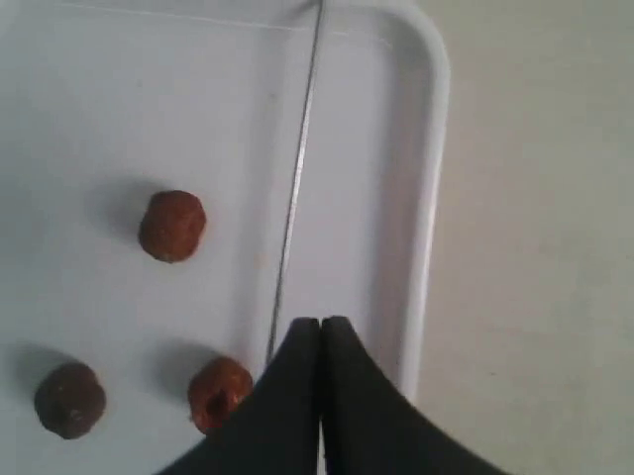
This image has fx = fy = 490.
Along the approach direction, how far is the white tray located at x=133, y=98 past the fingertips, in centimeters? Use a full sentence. To be level with the white tray located at x=133, y=98, the gripper must still advance 9.5 cm.
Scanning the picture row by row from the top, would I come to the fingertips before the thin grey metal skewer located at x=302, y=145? Nope.
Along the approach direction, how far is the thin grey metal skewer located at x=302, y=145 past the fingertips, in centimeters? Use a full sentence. To be level with the thin grey metal skewer located at x=302, y=145, the gripper must still advance 8.2 cm.
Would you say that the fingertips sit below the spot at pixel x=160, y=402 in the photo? Nope.
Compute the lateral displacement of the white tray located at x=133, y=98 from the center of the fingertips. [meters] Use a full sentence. Relative to the jaws, the side-to-side position of the white tray located at x=133, y=98 is 0.071 m left.
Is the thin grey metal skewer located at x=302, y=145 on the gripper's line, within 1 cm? nope
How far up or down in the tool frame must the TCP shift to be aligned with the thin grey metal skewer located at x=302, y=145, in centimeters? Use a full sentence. The TCP, moving up or down in the gripper's own frame to center on the thin grey metal skewer located at x=302, y=145, needs to go 3.5 cm up.
